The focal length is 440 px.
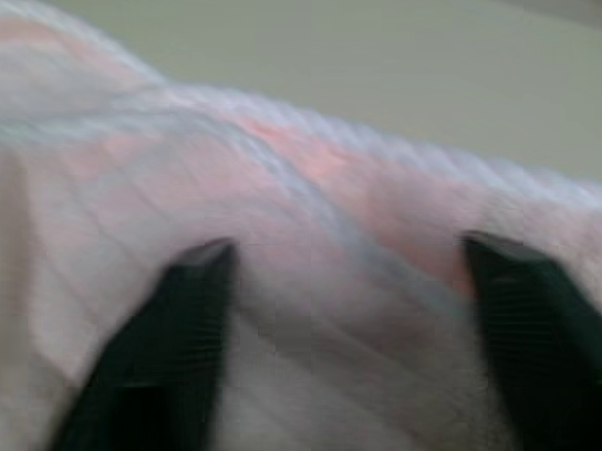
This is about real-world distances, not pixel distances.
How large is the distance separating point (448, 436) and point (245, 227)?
6.1 centimetres

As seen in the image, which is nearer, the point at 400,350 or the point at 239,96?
the point at 400,350

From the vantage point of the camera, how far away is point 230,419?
0.081 meters

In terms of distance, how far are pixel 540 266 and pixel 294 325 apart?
0.049 m

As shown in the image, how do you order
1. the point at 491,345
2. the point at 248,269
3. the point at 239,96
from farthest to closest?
the point at 239,96, the point at 248,269, the point at 491,345

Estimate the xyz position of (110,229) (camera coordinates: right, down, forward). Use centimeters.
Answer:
(-4.6, 0.1, 10.5)

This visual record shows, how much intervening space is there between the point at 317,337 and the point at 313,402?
0.014 m

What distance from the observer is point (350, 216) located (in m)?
0.107

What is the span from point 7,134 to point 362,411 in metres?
0.107

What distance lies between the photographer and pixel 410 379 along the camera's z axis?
8.6cm

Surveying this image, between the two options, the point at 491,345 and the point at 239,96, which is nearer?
the point at 491,345

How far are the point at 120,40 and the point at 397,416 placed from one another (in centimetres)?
19.7

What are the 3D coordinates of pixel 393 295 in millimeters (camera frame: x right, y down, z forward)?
(20, 15, 95)

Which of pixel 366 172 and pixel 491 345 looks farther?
pixel 366 172

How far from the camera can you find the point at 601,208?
9.8 centimetres

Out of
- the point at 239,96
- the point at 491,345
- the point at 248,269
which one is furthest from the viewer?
the point at 239,96

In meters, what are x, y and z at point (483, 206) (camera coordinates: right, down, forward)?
(0.043, -0.005, 0.103)

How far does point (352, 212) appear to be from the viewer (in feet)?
0.357

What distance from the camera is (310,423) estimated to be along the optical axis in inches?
3.18

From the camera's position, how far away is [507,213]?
0.332ft

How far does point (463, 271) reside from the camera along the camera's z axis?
0.095 meters

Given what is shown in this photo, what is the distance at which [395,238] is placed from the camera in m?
0.105

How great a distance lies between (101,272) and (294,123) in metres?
0.064
